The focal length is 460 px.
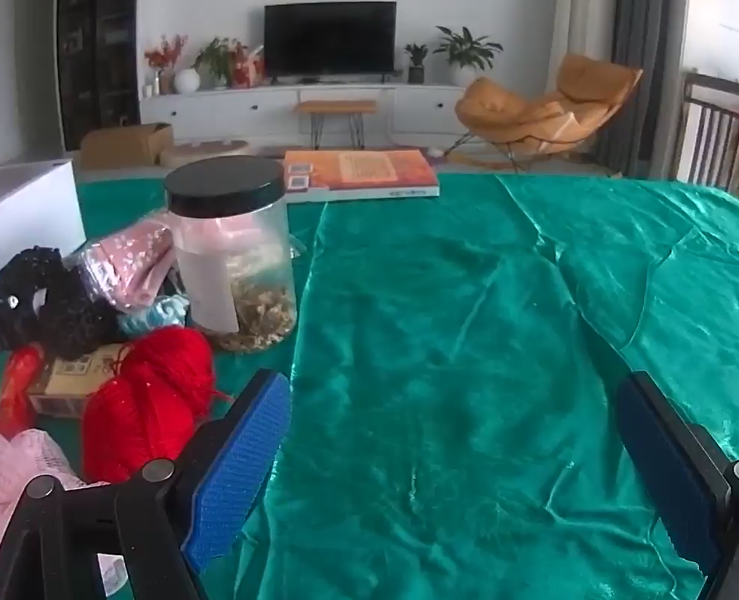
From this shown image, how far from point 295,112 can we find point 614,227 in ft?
8.64

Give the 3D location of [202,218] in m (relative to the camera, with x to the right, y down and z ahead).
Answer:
(-0.105, -0.047, 0.269)

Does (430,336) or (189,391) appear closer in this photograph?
(189,391)

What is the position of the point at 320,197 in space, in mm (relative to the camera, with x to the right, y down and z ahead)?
(-63, -126, 566)

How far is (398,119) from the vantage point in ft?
9.13

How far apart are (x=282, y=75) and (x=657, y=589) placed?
125.73 inches

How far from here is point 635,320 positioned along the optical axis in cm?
33.2

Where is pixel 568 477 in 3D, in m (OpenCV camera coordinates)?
(0.102, 0.099, 0.218)

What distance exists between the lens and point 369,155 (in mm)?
660

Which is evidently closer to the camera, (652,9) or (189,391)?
(189,391)

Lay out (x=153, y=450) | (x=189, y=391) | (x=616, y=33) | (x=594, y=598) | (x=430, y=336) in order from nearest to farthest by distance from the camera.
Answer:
1. (x=594, y=598)
2. (x=153, y=450)
3. (x=189, y=391)
4. (x=430, y=336)
5. (x=616, y=33)

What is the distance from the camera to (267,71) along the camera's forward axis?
2.79m

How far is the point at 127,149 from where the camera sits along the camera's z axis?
262.8 cm

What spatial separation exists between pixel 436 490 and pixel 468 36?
299.3cm

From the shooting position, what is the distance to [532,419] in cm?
25.8

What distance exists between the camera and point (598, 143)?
97.51 inches

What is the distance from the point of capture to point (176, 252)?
296 millimetres

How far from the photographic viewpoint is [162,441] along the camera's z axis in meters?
0.20

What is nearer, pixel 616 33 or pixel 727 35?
pixel 727 35

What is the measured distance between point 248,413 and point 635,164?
277.9 centimetres

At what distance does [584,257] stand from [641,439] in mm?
379

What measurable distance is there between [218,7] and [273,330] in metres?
3.16

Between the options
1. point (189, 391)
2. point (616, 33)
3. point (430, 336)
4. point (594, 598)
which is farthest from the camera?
point (616, 33)
